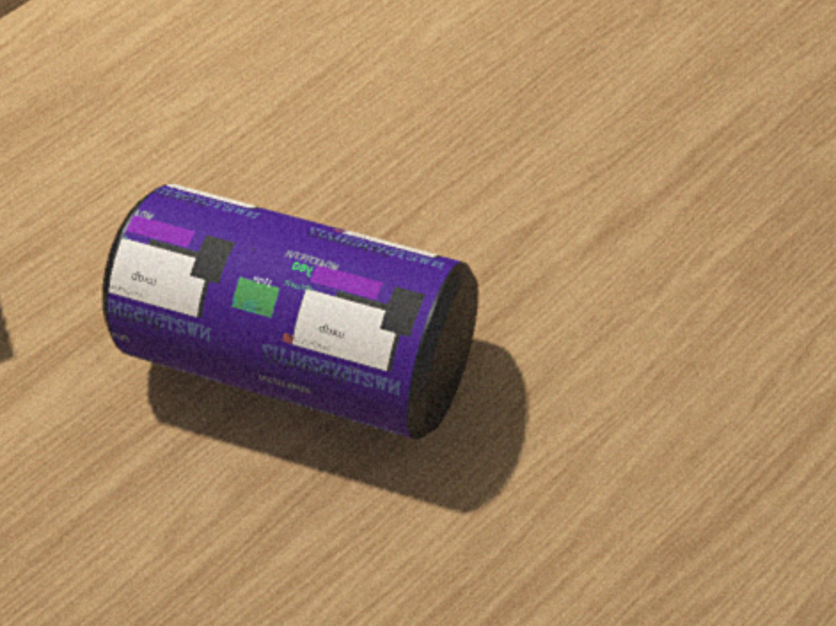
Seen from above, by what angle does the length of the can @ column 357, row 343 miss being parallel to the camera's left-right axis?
20°
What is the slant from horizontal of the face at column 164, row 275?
28°
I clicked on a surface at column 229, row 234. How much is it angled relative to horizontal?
9°
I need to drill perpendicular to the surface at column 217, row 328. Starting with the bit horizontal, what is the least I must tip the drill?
39°
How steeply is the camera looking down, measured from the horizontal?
59°
